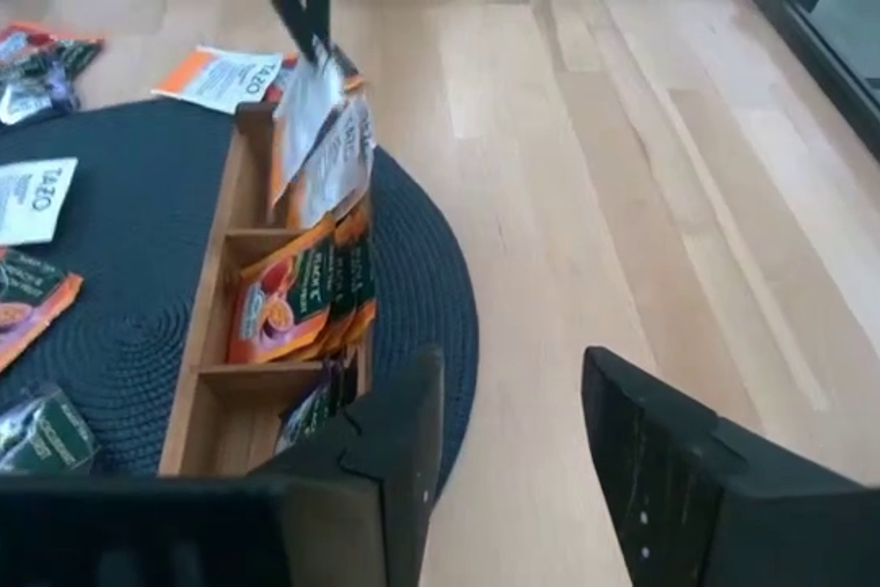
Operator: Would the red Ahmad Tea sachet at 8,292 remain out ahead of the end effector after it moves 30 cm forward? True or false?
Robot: false
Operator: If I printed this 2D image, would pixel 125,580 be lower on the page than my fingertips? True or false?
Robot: True.
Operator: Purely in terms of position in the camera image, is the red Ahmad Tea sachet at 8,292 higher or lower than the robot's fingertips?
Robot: In the camera image, the red Ahmad Tea sachet at 8,292 appears higher than the robot's fingertips.
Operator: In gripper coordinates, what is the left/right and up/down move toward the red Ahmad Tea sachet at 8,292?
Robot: You'd move 267 mm to the left and 48 mm down.
